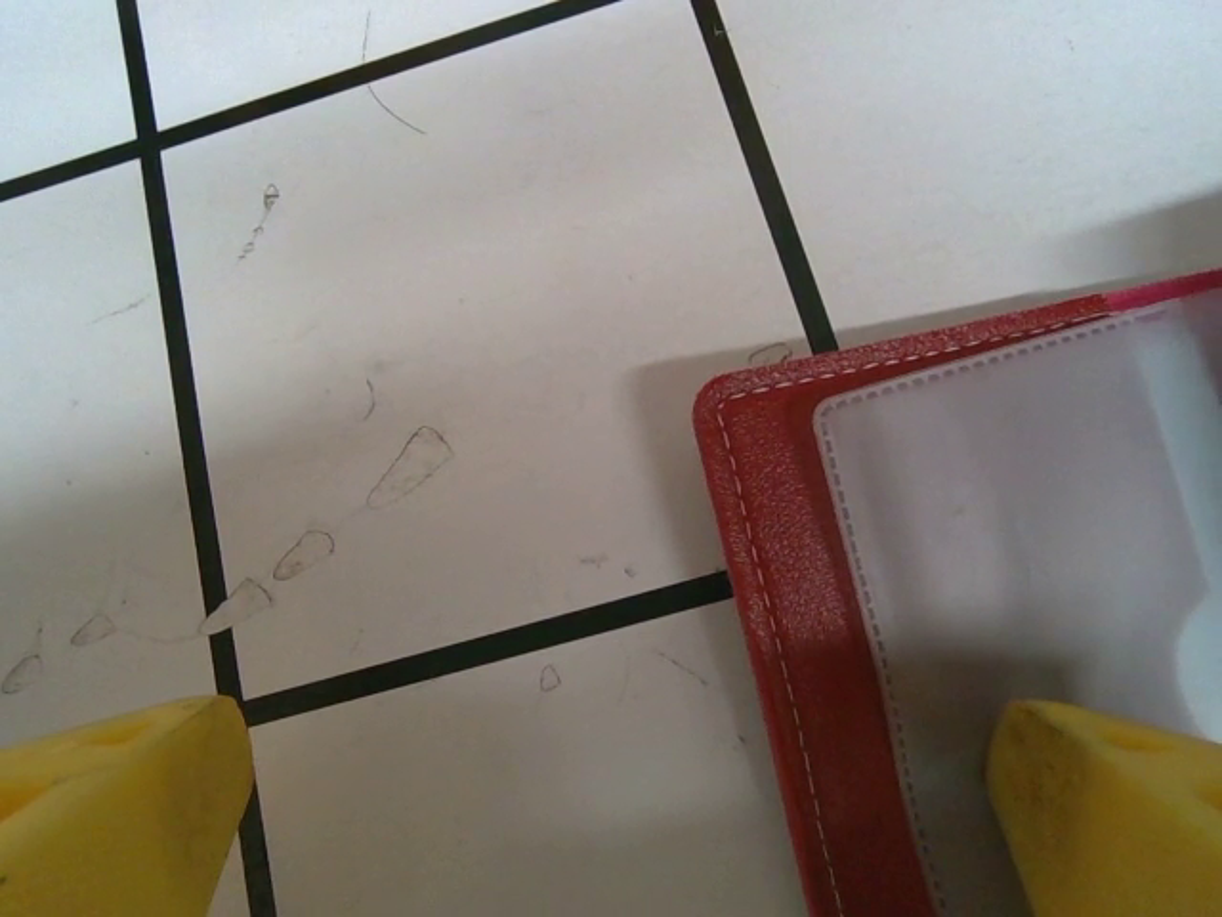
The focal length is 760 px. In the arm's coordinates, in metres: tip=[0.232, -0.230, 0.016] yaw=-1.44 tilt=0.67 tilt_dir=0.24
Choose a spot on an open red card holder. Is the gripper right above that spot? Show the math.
Open red card holder: pixel (774, 631)
Going straight down, the gripper lands at: (625, 724)
Error right in the picture ≈ 0.020 m
Error up in the picture ≈ 0.013 m
Picture right, in the arm's axes = (cos(yaw), sin(yaw)) = (cos(-1.44), sin(-1.44)) = (0.130, -0.991)
Picture up, in the arm's axes = (-sin(yaw), cos(yaw)) = (0.991, 0.130)
Move = error right × picture right + error up × picture up = 0.020 × (0.130, -0.991) + 0.013 × (0.991, 0.130) = (0.015, -0.018) m
Goal = tip + move = (0.232, -0.230) + (0.015, -0.018) = (0.247, -0.248) m
Distance to move = √(0.015² + (-0.018)²) = 0.023 m
Lined up (within 0.02 m)? 0.023 ≥ 0.02, so no
